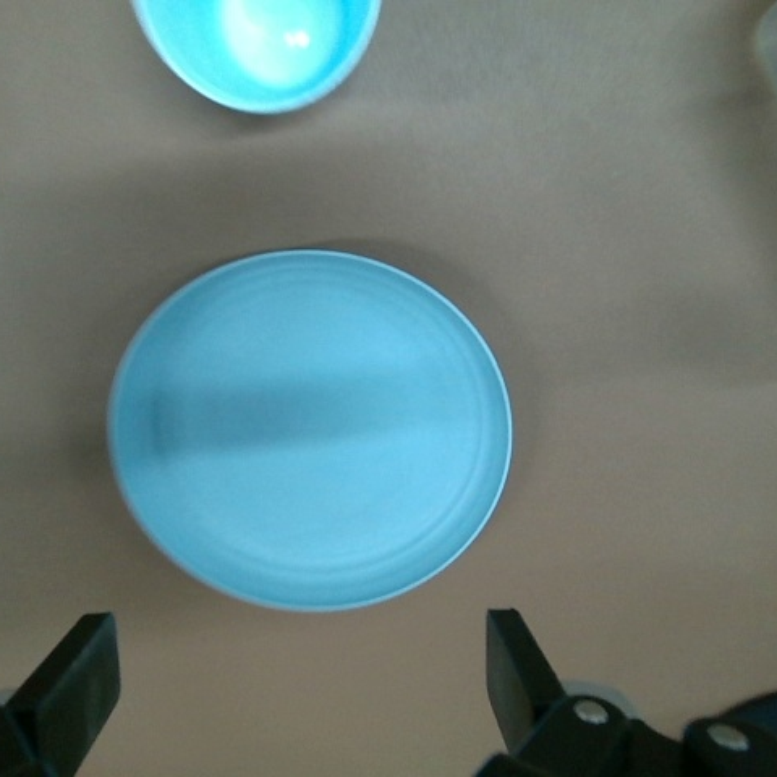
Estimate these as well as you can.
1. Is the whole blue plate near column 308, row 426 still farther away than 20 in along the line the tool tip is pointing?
No.
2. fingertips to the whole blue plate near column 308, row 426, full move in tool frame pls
0.3 in left, then 0.8 in up, then 6.7 in forward.
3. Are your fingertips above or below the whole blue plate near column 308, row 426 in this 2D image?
Below.
